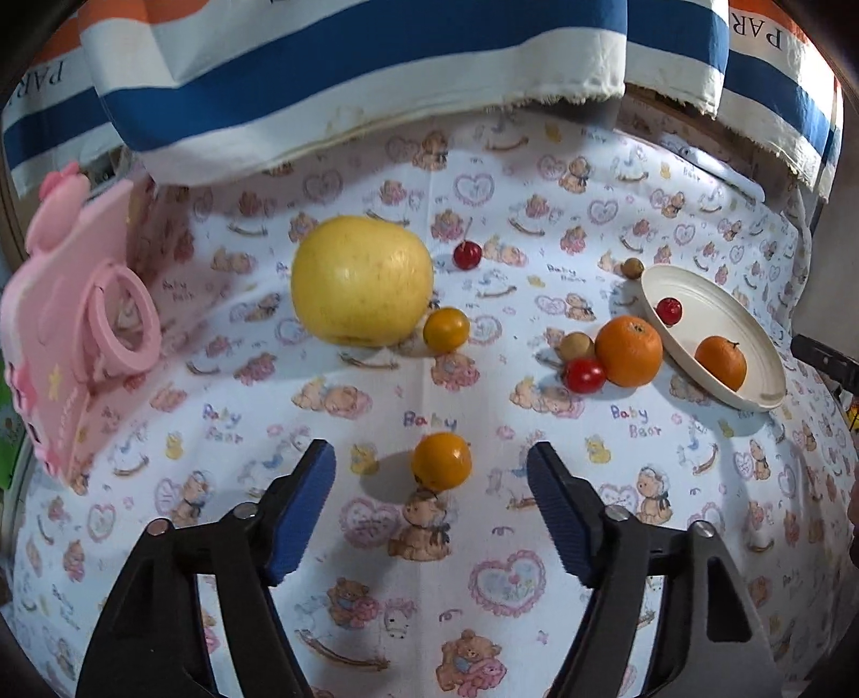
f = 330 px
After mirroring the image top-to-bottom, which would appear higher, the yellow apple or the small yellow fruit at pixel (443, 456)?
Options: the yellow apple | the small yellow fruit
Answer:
the small yellow fruit
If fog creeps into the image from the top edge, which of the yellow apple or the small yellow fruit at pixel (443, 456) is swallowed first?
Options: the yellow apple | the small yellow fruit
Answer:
the yellow apple
